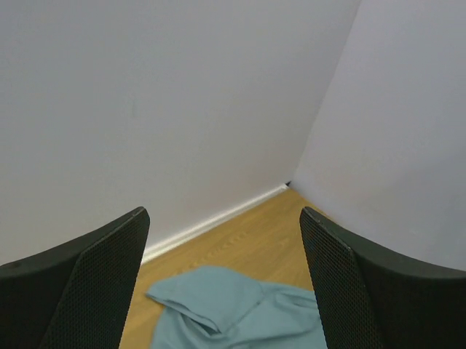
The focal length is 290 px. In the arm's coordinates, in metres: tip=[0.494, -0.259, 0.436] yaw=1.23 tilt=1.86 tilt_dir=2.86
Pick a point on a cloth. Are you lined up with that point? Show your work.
Cloth: pixel (219, 308)
Spot straight below the gripper: below the image
Gap right in the image ≈ 0.051 m
Gap up in the image ≈ 0.195 m
Image right, in the arm's axes = (cos(yaw), sin(yaw)) = (cos(1.23), sin(1.23)) = (0.334, 0.942)
Image up, in the arm's axes = (-sin(yaw), cos(yaw)) = (-0.942, 0.334)
Move = gap right × image right + gap up × image up = 0.051 × (0.334, 0.942) + 0.195 × (-0.942, 0.334) = (-0.167, 0.113) m
Goal = tip + move = (0.494, -0.259) + (-0.167, 0.113) = (0.327, -0.146) m
Distance to move = √((-0.167)² + 0.113²) = 0.202 m
Lined up (within 0.02 m)? 0.202 ≥ 0.02, so no
